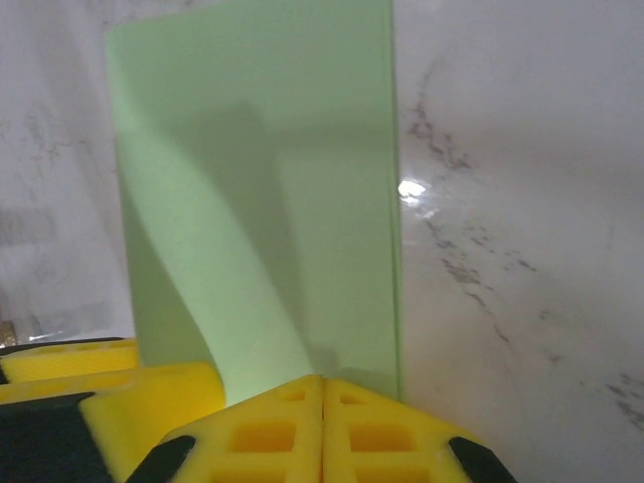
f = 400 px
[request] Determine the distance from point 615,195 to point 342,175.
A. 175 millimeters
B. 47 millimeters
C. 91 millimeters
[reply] B
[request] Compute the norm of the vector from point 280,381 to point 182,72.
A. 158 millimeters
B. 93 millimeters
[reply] B
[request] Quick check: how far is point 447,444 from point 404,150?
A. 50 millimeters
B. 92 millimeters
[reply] A
